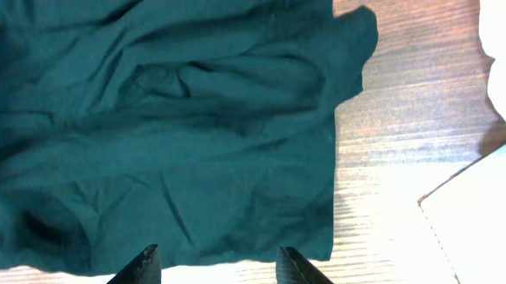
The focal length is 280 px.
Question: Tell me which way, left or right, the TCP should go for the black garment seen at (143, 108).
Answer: Looks like left.

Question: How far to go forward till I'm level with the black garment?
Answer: Approx. 217 mm.

